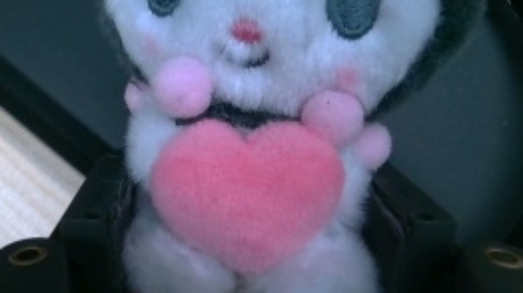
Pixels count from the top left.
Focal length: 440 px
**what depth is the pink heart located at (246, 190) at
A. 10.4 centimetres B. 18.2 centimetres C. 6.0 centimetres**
C

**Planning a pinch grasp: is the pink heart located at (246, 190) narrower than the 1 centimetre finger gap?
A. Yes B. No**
B

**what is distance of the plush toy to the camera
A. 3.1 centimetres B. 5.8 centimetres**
B

